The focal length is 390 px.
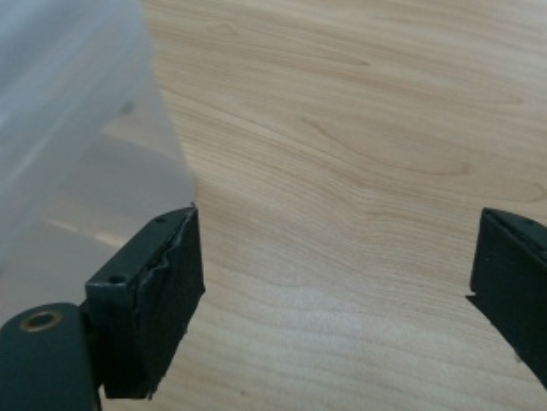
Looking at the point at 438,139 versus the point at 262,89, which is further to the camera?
the point at 262,89

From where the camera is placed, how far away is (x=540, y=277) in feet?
0.231

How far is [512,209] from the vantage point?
193 millimetres

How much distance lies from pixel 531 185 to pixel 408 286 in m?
0.094

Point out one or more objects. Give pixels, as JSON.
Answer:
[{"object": "box wall", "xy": [36, 144]}]

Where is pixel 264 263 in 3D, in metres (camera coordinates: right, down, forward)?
(-0.004, 0.028, 0.188)

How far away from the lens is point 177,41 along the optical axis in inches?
10.43

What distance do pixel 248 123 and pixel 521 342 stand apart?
18.3cm

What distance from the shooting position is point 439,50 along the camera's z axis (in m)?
0.249

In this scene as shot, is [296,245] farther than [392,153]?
No

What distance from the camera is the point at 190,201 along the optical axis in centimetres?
20.7

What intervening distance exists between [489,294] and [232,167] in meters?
0.152

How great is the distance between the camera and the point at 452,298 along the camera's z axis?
173 millimetres

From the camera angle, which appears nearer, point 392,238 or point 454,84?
point 392,238

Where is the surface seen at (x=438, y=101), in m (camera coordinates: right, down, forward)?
(0.101, -0.064, 0.228)

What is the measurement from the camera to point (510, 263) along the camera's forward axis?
80 mm

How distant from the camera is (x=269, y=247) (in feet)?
0.627

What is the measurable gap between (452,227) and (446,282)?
1.18 inches
